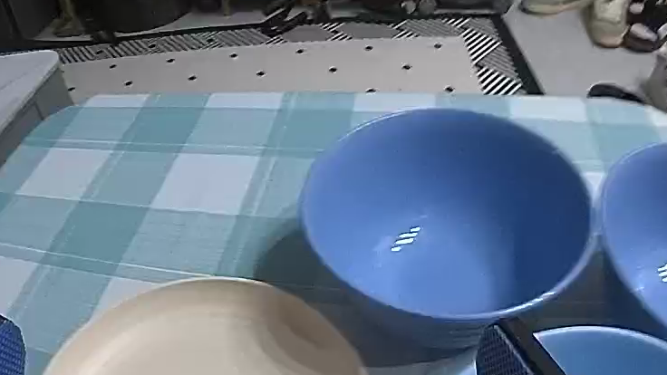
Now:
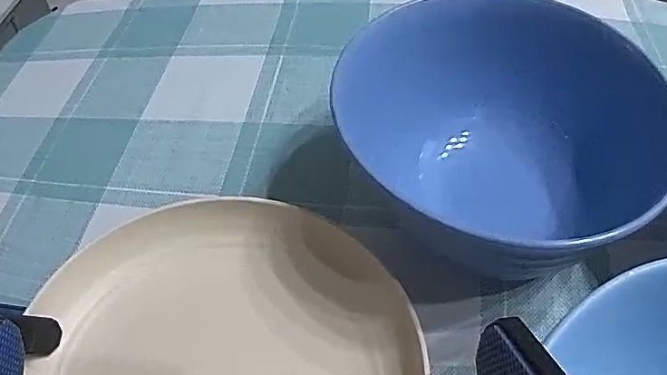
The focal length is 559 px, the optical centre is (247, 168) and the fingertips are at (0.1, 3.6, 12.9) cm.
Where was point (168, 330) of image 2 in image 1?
out of view
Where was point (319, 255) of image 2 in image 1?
[291, 326]
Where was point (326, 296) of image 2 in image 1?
[295, 359]
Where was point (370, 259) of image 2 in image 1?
[332, 330]
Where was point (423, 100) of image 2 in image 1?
[383, 202]
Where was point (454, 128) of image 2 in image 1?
[406, 224]
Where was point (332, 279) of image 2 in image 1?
[300, 345]
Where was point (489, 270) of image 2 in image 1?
[427, 341]
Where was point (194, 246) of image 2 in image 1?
[190, 316]
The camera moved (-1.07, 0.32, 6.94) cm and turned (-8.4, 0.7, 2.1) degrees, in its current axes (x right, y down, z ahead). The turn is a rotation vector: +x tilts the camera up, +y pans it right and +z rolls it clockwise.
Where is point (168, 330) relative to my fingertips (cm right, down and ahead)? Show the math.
Match in image 1: out of view, so can't triangulate
Depth ~ 26.7 cm
Right of the camera ~ -3.9 cm
Down from the camera ~ 8.0 cm
Offset = (right, down, depth) - fingertips = (-3.9, 8.0, 26.7) - (0.1, 3.6, 12.9) = (-4.0, 4.4, 13.8) cm
Between the fingers? no
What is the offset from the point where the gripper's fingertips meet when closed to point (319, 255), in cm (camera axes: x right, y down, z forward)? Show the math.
Match in image 1: (291, 326)
Lens distortion: small
With the camera's turn undone = (291, 326) rotated by (8.4, -0.7, -2.1) degrees = (287, 239)
Parallax in x = 287 - 319 = -32 px
Pixels from centre = 287 - 247 = 40 px
Depth = (focal length * move right - pixels from centre * move ahead) / parallax = (559 * (-1.07) - 40 * 6.94) / (-32) = (-598.13 - 277.6) / (-32) = -875.73 / (-32) = 27.4 cm
Right of the camera = (x - centre x) * depth / focal length = (319 - 247) * 27.4 / 559 = 3.5 cm
Down from the camera = (y - centre y) * depth / focal length = (255 - 168) * 27.4 / 559 = 4.3 cm
Offset = (right, down, depth) - fingertips = (3.5, 4.3, 27.4) - (0.1, 3.6, 12.9) = (3.4, 0.7, 14.5) cm
Between the fingers? no
